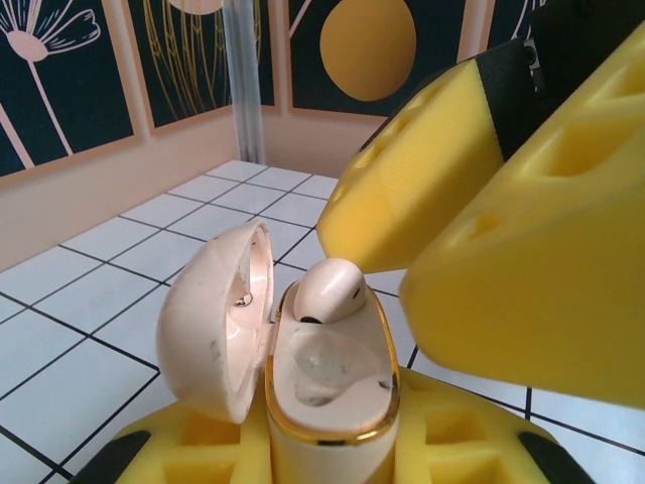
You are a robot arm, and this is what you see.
Q: Say the depth of the lid at <216, 324>. I need it in centimeters. Return JSON.
A: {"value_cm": 5.8}
Q: What's the distance to the charging case at <328, 388> from the camera position (centimeters)? Return JSON.
A: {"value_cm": 6.6}
Q: If I'm looking through this camera, how far away is the spot at pixel <545, 79> (centimeters)? Return JSON.
A: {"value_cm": 10.9}
Q: Tell me the distance from the viewpoint to the spot at pixel <427, 178>. I need it in centimeters. Return JSON.
A: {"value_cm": 10.3}
Q: depth of the spot at pixel <296, 167>
I need it in centimeters. Return JSON.
A: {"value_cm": 86.4}
Q: How far does the camera sit from the spot at pixel <82, 116> (centimeters)? Return JSON.
A: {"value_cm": 54.5}
